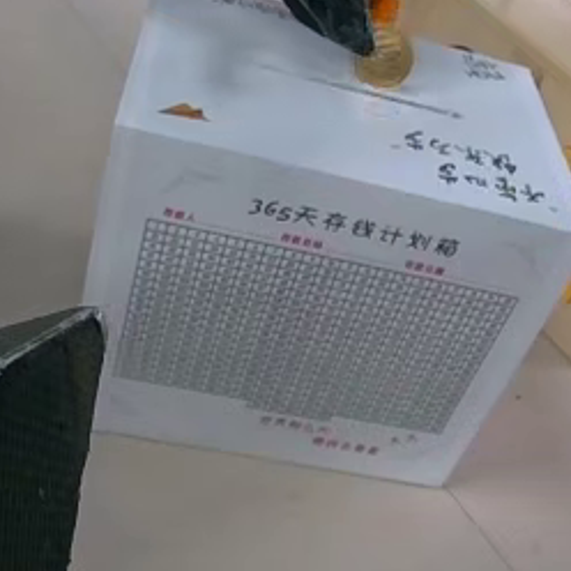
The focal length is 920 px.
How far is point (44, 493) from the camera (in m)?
0.08
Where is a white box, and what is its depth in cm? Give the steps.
Location: (316, 311)
Opposite edges: (99, 190), (550, 313)
Apparent span = sqrt((550 - 99)**2 + (313 - 190)**2) = 467 px
Actual span ~ 15.6 cm
Distance = focal length * actual span / apparent span = 920 * 15.6 / 467 = 30.7 cm
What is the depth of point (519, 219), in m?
0.29
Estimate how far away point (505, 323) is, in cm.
31.6
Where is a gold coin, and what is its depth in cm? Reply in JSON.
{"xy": [383, 65], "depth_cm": 33.4}
